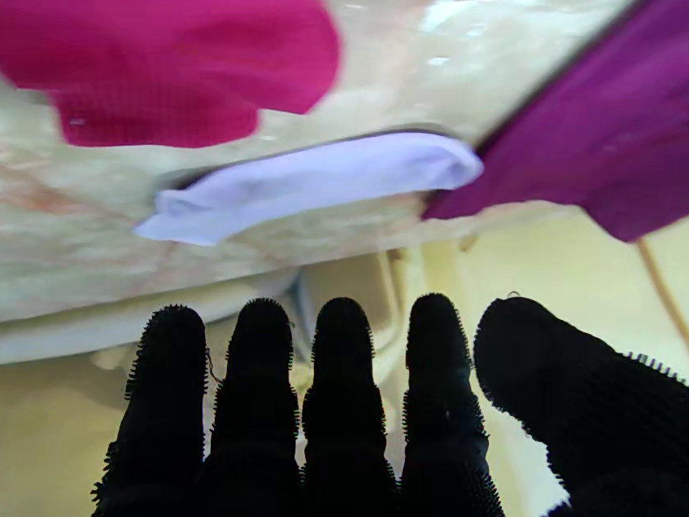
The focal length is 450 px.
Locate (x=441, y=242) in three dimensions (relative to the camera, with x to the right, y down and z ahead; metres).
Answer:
(0.109, -0.018, 0.501)

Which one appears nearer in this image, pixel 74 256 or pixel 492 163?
pixel 492 163

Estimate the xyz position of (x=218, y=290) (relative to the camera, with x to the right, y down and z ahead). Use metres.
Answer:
(-0.134, 0.034, 0.476)

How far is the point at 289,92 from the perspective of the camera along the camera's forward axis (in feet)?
0.506

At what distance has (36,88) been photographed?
138 millimetres

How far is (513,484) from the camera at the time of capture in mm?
412

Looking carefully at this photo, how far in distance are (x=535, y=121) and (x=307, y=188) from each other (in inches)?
4.85

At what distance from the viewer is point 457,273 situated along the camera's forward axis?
49.4 centimetres

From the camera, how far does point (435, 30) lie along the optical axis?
0.154 metres

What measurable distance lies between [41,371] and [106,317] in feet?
0.290

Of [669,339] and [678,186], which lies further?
[669,339]

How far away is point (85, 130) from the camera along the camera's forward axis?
0.506 feet

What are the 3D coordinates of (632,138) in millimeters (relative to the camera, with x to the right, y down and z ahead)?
(161, -67, 250)

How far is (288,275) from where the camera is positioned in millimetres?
492

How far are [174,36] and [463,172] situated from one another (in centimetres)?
16.6

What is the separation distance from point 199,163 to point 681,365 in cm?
51.3

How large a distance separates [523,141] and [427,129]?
0.176 feet

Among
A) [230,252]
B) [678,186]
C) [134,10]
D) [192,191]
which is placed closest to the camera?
[134,10]

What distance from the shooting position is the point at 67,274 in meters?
0.360

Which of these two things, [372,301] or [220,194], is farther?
[372,301]

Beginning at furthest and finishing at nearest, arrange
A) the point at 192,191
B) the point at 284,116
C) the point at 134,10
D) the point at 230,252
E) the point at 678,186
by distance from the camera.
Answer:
the point at 230,252, the point at 678,186, the point at 192,191, the point at 284,116, the point at 134,10

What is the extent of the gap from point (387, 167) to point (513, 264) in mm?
300

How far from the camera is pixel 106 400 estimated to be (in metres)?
0.455
